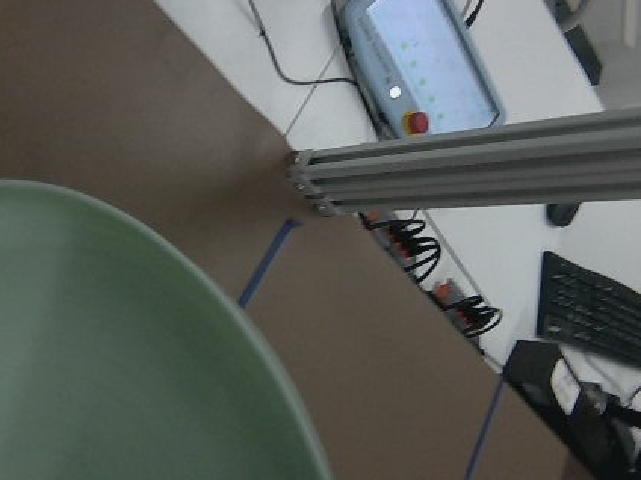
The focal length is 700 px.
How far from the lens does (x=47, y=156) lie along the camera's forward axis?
502 mm

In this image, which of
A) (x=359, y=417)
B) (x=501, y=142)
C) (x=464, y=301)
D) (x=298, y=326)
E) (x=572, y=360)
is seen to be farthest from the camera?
(x=572, y=360)

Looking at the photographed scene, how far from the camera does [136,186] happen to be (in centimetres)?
55.3

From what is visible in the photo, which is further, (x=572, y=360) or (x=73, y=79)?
(x=572, y=360)

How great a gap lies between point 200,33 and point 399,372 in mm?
421

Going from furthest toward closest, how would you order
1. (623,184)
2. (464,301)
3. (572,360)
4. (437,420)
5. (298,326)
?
1. (572,360)
2. (464,301)
3. (437,420)
4. (298,326)
5. (623,184)

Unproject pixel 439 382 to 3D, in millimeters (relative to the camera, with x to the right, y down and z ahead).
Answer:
(137, 165, 826)

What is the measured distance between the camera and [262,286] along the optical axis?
2.110 feet

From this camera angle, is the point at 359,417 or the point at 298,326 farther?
the point at 359,417

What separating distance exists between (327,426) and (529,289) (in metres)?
0.59

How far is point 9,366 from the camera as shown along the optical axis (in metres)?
0.21

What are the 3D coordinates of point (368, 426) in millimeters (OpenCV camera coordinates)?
(49, 194, 741)

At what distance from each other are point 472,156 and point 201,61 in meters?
0.25

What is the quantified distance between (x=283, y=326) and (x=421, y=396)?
226 millimetres

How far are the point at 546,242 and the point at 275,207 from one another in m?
0.70

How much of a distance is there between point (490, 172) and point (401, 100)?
39.7 cm

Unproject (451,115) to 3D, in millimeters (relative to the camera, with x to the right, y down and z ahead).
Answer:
(181, -173, 975)

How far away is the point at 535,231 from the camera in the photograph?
1.19 m

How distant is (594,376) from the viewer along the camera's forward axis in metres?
1.32

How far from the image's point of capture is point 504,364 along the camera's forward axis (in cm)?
110.9

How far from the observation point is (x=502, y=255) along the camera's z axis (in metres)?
1.12

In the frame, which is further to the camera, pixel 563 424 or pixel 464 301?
pixel 563 424

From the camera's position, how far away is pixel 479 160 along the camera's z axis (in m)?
0.51
